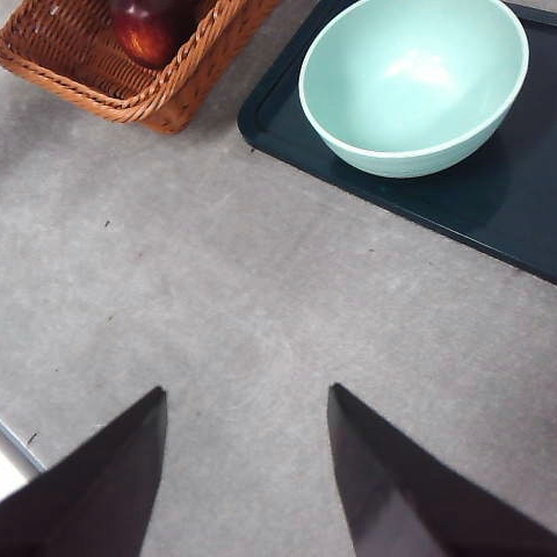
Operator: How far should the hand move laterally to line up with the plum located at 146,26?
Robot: Left: 2.8 in.
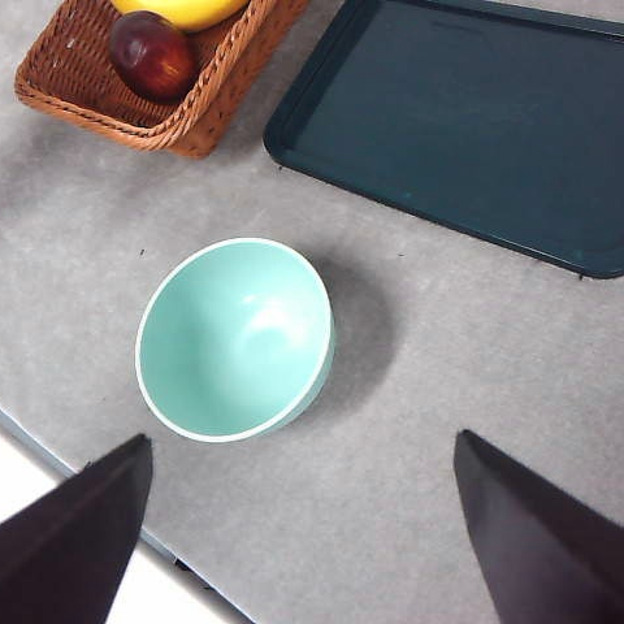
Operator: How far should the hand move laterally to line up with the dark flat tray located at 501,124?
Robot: Right: 4.9 in.
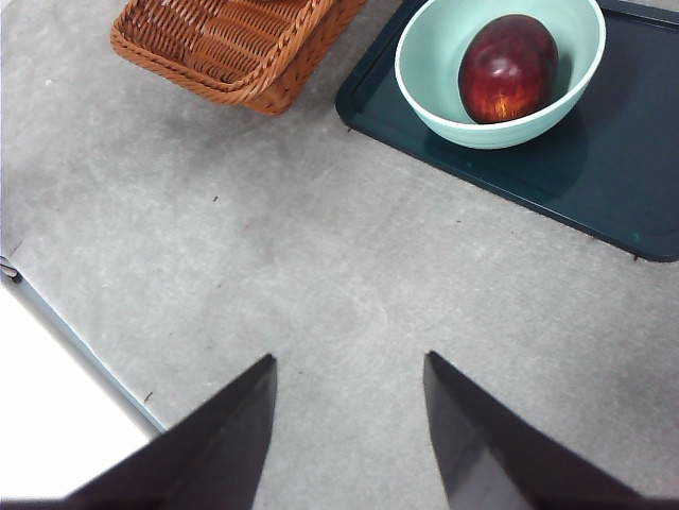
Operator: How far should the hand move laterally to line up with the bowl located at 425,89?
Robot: Right: 2.1 in.
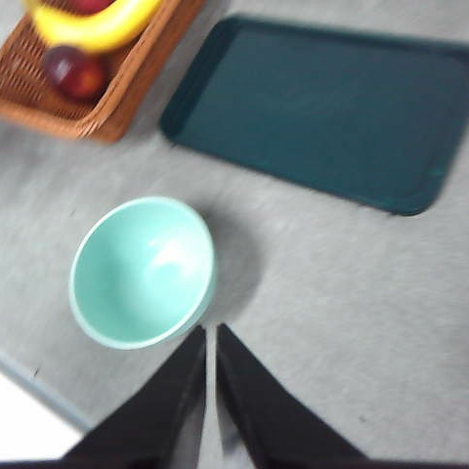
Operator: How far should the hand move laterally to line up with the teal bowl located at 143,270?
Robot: Left: 2.3 in.
